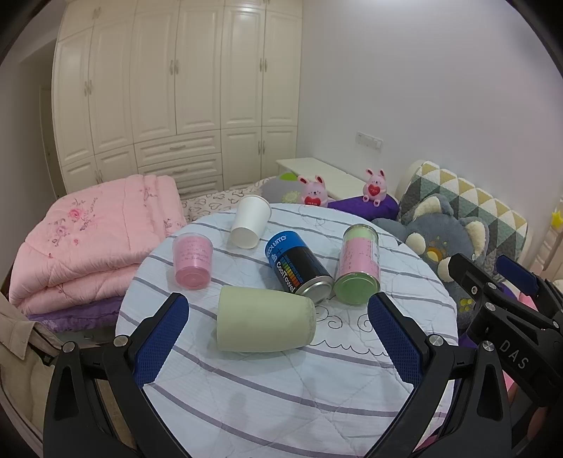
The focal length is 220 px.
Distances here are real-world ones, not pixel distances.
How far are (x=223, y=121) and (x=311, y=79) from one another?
89.3cm

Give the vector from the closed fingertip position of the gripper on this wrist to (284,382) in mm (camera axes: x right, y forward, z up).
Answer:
(9, 66, -129)

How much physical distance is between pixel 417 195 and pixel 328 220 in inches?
26.65

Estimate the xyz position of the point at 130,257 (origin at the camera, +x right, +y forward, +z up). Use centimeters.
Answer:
(-51.6, 63.9, -8.9)

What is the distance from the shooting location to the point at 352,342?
0.240 meters

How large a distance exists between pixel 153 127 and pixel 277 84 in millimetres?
1182

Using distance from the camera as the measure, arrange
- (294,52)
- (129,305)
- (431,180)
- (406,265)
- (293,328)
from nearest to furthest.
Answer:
(293,328)
(129,305)
(406,265)
(431,180)
(294,52)

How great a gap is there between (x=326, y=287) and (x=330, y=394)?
0.138 meters

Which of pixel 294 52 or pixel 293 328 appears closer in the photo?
pixel 293 328

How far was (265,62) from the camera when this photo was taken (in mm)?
1528

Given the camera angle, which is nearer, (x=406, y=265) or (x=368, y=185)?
(x=406, y=265)

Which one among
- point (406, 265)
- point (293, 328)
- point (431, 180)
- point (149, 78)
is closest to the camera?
point (293, 328)

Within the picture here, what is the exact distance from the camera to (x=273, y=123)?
75.06 inches

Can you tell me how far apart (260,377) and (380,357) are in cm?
15.0

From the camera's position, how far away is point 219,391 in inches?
7.12

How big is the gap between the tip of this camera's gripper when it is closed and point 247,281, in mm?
205

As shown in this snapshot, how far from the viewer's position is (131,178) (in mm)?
1180

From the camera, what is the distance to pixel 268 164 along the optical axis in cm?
211.9

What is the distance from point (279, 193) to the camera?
4.252ft

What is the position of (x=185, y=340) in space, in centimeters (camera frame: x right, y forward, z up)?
(-11.5, 23.2, -13.5)

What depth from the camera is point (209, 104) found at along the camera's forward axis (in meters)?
1.558

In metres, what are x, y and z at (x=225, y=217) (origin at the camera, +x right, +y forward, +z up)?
(-0.115, 0.481, 0.034)

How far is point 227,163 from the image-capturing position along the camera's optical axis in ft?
6.311

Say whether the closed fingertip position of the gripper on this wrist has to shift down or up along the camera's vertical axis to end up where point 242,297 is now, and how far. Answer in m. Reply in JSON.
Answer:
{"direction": "down", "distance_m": 0.033}

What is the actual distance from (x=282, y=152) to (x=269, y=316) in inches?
82.84

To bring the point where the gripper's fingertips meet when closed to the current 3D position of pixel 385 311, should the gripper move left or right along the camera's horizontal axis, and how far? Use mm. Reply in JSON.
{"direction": "right", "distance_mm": 51}

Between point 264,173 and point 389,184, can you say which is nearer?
point 389,184
